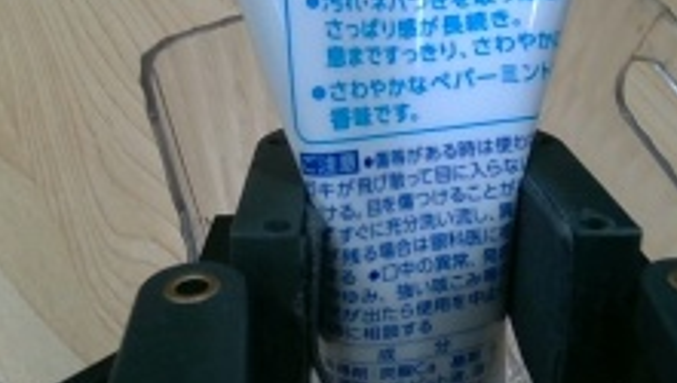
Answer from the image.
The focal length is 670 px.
Distance of point x=366, y=78 from the lens (m)?

0.08 m

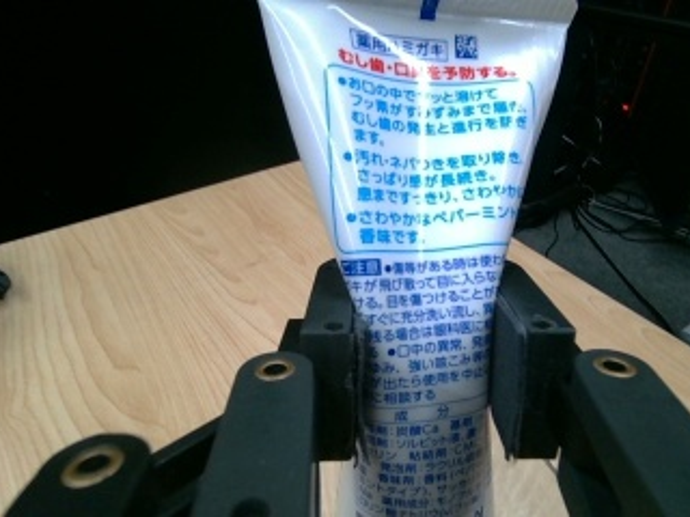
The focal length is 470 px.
Distance of the tube at x=417, y=182 from the lens (m)?

0.08 m

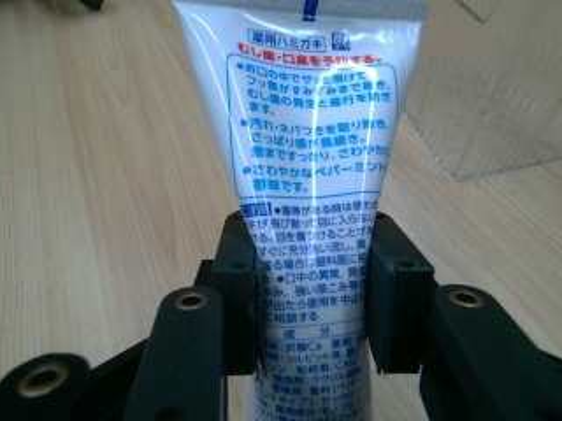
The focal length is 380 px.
Distance of the white toothpaste tube at x=313, y=132 from the lens (m)?

0.08 m

